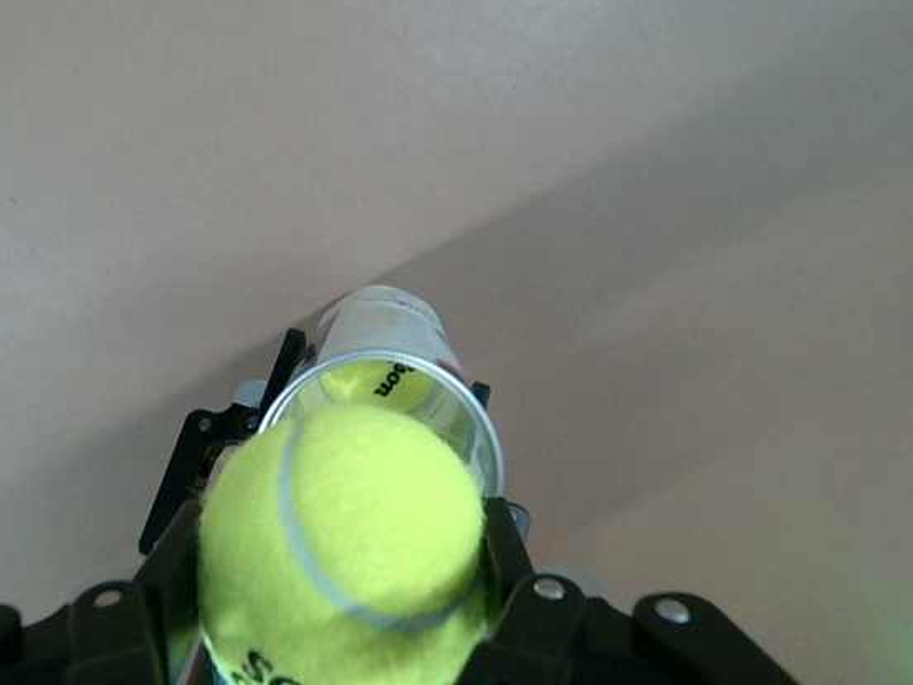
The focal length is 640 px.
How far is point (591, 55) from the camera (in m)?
0.37
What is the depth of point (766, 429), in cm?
41.8
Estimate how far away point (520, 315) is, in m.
0.40
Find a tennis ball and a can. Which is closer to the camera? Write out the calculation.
Tennis ball: pixel (341, 520), depth ≈ 12.3 cm
Can: pixel (377, 353), depth ≈ 19.7 cm
Compare the depths: 12.3 < 19.7
Closer to the camera: tennis ball
